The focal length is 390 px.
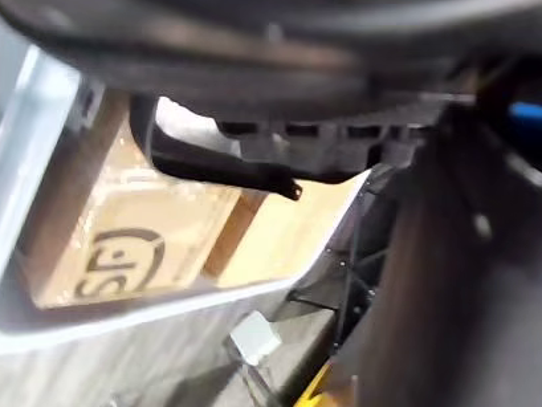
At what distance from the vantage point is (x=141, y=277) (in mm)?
379

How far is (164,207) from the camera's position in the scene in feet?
1.153

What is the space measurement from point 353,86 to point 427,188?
0.017 metres

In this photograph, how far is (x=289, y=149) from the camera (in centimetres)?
10.2

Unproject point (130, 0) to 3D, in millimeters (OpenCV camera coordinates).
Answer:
(-15, -22, 46)

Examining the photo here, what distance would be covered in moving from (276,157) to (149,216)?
0.263m

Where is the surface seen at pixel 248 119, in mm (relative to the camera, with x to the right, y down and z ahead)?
(-4, -17, 81)

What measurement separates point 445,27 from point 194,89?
36 millimetres

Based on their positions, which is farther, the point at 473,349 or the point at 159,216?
the point at 159,216

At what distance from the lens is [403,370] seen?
2.05 inches

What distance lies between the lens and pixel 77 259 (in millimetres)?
337

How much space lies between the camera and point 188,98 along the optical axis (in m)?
0.065

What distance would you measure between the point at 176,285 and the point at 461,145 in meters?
0.394

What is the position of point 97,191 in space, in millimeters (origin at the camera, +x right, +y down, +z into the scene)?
(-125, -9, 311)

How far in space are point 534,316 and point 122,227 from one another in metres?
0.337

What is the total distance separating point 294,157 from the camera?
0.344 ft

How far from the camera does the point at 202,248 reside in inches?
16.01

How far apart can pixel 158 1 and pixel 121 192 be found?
0.295 meters

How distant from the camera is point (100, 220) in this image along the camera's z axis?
0.328 m

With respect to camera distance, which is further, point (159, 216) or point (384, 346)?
point (159, 216)
